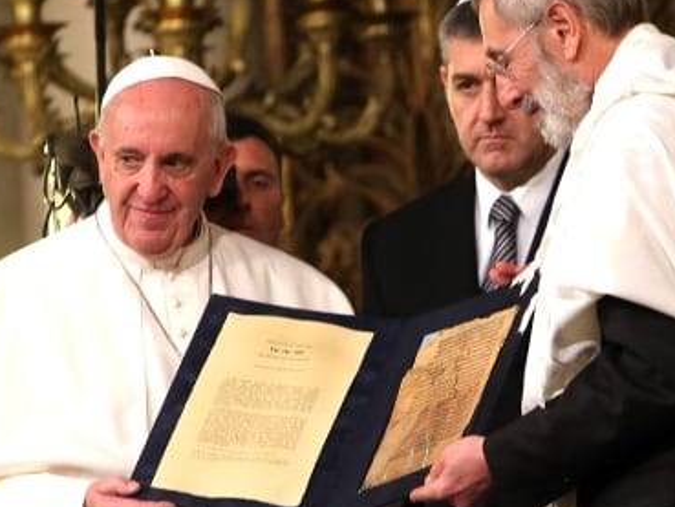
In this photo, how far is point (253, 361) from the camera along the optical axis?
8.22 meters

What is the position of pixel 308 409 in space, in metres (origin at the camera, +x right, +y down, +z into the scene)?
(-0.05, 0.27, 8.19)

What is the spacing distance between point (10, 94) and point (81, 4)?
769 millimetres

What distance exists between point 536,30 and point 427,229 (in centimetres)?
204

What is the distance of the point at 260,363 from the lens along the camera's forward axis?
8220 millimetres

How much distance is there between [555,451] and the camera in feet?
24.6

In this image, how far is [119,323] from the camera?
8783 mm

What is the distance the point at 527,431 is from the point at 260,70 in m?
10.1

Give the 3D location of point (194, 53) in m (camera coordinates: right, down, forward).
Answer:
(-0.40, -0.56, 13.47)

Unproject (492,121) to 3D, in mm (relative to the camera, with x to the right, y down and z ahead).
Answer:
(322, -273, 9870)

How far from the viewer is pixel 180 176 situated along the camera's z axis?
8.59 metres

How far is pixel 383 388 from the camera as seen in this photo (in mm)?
8200

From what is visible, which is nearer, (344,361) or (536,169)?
(344,361)

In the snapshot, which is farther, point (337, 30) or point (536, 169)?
point (337, 30)

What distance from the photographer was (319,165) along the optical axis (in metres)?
18.1

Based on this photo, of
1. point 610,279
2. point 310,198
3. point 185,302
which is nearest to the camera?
point 610,279

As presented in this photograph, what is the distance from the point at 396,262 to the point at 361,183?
26.1 ft

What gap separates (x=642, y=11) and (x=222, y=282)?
3.50 ft

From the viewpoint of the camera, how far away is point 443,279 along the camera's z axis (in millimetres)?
9979

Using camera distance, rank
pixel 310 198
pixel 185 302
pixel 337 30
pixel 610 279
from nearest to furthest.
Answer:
1. pixel 610 279
2. pixel 185 302
3. pixel 337 30
4. pixel 310 198

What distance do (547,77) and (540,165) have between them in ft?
5.99

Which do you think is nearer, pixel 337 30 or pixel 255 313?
pixel 255 313

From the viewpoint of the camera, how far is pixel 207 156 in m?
8.62
